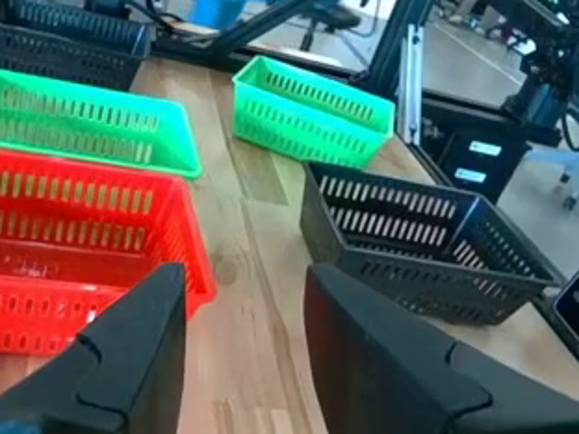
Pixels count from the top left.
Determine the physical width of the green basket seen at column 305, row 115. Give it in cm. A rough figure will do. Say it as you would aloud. Fourteen centimetres
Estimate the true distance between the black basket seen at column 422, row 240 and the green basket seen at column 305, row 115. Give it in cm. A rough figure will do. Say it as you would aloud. Fifteen centimetres
